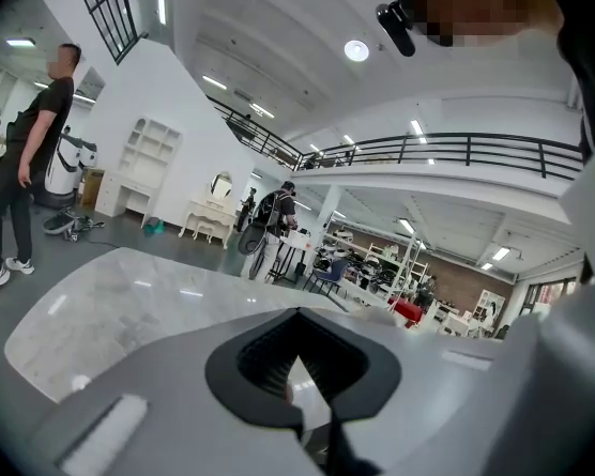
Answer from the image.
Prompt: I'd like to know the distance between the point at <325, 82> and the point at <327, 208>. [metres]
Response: 4.88

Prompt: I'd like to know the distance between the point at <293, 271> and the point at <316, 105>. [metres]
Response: 6.69

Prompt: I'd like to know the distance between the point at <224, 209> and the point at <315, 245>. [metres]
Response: 2.34

